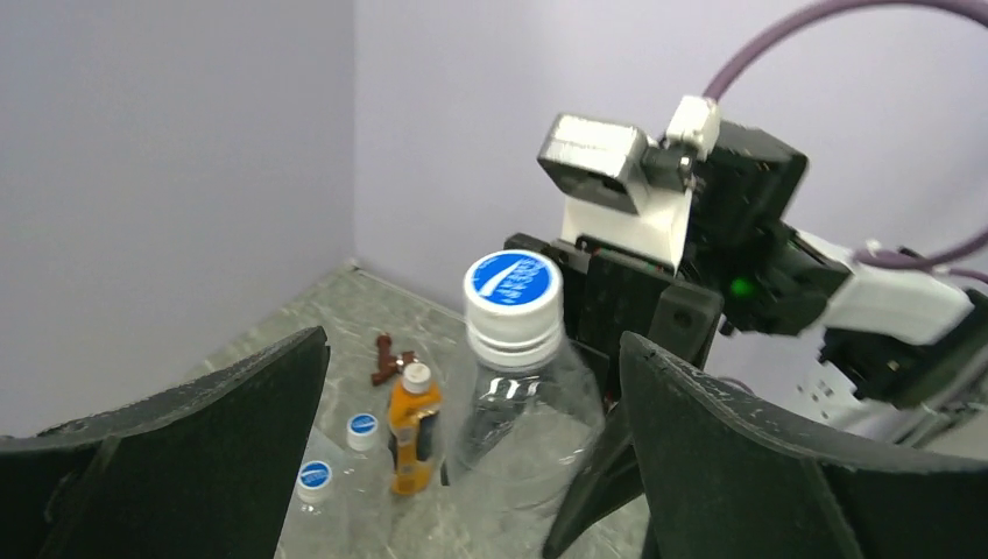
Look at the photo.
If the photo is revealed on screen with an upward wipe, which of the orange bottle located at (416, 398) or the white cap located at (513, 280) shows up first?
Answer: the orange bottle
Reading the image line by line, starting at the top like a page of text, which of the orange bottle located at (416, 398) or the white cap located at (513, 280) comes earlier?
Answer: the white cap
